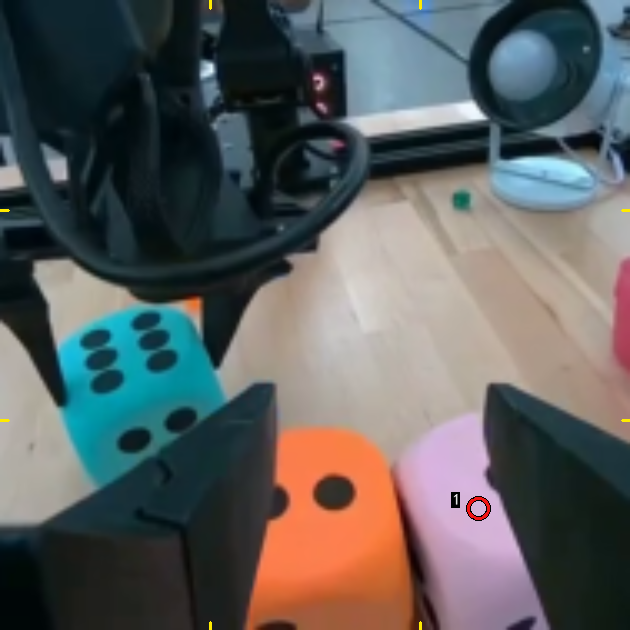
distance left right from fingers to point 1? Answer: 44 mm right
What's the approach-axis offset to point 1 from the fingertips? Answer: roughly 82 mm
